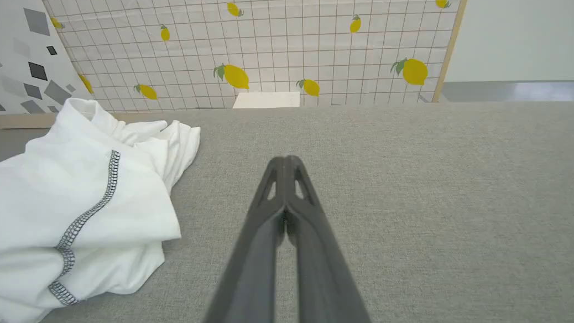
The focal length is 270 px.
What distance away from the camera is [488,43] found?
994mm

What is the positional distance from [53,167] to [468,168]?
410 millimetres

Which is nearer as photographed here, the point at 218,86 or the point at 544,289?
the point at 544,289

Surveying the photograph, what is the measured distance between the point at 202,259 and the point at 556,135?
448 mm

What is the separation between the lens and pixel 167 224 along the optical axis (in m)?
0.221

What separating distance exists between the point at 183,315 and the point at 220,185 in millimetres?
134

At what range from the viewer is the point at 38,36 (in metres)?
0.828

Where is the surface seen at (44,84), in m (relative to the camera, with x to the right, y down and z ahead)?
(-0.934, -0.296, 0.953)

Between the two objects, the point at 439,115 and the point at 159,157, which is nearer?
the point at 159,157

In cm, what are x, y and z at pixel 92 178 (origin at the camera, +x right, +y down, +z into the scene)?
(-17.0, 1.5, 22.6)

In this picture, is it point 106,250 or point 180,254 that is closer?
point 106,250

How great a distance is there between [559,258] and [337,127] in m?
0.255

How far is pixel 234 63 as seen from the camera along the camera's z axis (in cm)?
89.3

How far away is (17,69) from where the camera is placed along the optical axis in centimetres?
91.1

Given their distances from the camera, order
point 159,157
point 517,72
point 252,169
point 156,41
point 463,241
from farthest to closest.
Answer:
point 517,72 > point 156,41 > point 252,169 > point 159,157 > point 463,241

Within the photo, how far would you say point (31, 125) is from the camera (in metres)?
1.090

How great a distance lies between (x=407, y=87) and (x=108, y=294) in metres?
0.975

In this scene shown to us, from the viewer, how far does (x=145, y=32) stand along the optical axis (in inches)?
32.70

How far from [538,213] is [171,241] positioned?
34.2 cm

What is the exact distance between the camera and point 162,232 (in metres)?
0.218

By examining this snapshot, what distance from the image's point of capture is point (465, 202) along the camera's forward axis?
0.882ft

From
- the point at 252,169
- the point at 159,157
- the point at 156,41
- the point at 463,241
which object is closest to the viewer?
the point at 463,241

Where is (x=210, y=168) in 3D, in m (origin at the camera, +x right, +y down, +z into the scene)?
(-0.094, 0.008, 0.327)
